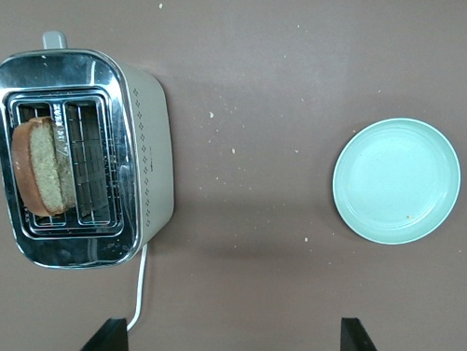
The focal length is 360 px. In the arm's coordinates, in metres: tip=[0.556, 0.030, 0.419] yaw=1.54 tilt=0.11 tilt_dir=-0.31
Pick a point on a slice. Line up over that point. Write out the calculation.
Slice: pixel (43, 171)
Where the gripper would land: (260, 175)
Offset right in the image ≈ -0.219 m
Offset up in the image ≈ 0.042 m
Image right, in the arm's axes = (cos(yaw), sin(yaw)) = (cos(1.54), sin(1.54)) = (0.031, 1.000)
Image up, in the arm's axes = (-sin(yaw), cos(yaw)) = (-1.000, 0.031)
Move = offset right × image right + offset up × image up = -0.219 × (0.031, 1.000) + 0.042 × (-1.000, 0.031) = (-0.049, -0.218) m
Target = tip + move = (0.556, 0.030) + (-0.049, -0.218) = (0.507, -0.188) m
Length of the move = √((-0.049)² + (-0.218)²) = 0.223 m
Lined up to begin with (within 0.02 m)? 0.223 ≥ 0.02, so no
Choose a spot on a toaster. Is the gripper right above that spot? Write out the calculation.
Toaster: pixel (104, 105)
Where the gripper would land: (260, 175)
Offset right in the image ≈ -0.162 m
Offset up in the image ≈ 0.108 m
Image right, in the arm's axes = (cos(yaw), sin(yaw)) = (cos(1.54), sin(1.54)) = (0.031, 1.000)
Image up, in the arm's axes = (-sin(yaw), cos(yaw)) = (-1.000, 0.031)
Move = offset right × image right + offset up × image up = -0.162 × (0.031, 1.000) + 0.108 × (-1.000, 0.031) = (-0.113, -0.159) m
Target = tip + move = (0.556, 0.030) + (-0.113, -0.159) = (0.443, -0.129) m
Length of the move = √((-0.113)² + (-0.159)²) = 0.195 m
Lined up (within 0.02 m)? 0.195 ≥ 0.02, so no
